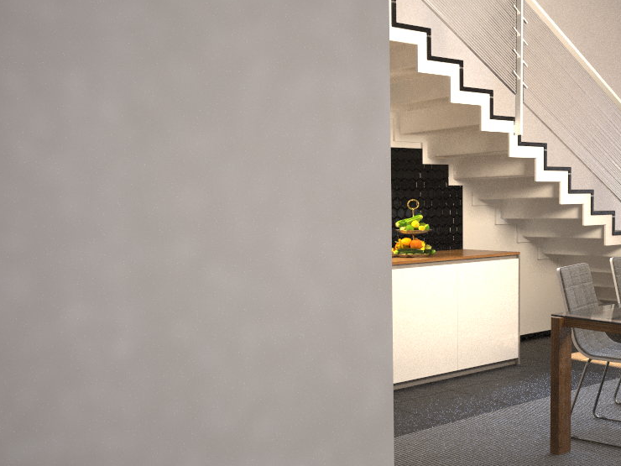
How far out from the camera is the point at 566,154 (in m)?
7.06

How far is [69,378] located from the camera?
30 centimetres

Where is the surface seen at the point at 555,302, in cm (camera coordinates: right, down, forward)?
(234, 66, 703)

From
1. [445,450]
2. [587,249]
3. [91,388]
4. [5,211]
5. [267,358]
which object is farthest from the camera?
[587,249]

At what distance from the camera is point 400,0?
19.0 feet

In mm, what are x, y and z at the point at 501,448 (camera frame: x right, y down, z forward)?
(987, 1114, 3784)

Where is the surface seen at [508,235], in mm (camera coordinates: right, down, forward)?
(1760, 23, 6601)

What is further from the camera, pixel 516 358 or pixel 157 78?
pixel 516 358

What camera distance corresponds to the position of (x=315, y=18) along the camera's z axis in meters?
0.37

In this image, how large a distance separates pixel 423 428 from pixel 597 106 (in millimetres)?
3037

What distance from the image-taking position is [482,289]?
5518 millimetres

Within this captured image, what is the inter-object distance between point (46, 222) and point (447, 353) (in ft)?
17.1

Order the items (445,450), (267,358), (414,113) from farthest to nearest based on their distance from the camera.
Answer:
(414,113)
(445,450)
(267,358)

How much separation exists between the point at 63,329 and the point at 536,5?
5.48m

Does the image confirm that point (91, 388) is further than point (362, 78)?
No

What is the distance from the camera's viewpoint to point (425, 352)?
5.19 meters

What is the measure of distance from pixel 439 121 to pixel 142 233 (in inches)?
208

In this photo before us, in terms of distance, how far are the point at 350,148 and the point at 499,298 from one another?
17.9ft

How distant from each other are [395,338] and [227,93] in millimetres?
4788

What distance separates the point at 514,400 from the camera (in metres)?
4.73

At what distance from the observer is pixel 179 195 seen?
12.9 inches

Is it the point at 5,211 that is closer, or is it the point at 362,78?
the point at 5,211

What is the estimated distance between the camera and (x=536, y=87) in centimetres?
530
